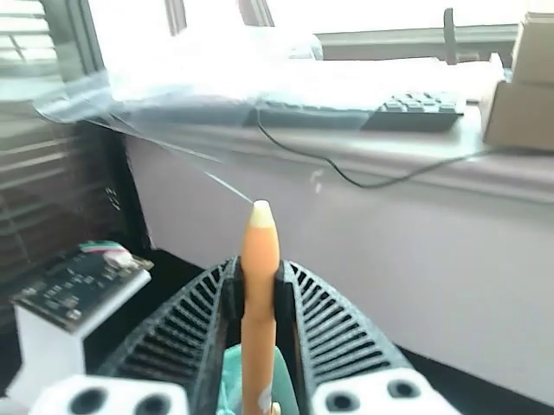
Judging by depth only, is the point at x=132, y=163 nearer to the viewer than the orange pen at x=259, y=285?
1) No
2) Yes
1
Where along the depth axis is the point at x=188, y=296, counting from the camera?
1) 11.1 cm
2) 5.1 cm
1
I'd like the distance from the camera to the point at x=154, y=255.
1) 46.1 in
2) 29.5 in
2
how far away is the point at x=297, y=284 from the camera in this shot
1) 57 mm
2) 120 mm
2
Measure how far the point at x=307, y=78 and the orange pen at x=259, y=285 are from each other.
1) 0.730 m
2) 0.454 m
2
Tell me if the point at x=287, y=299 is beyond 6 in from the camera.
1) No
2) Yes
1
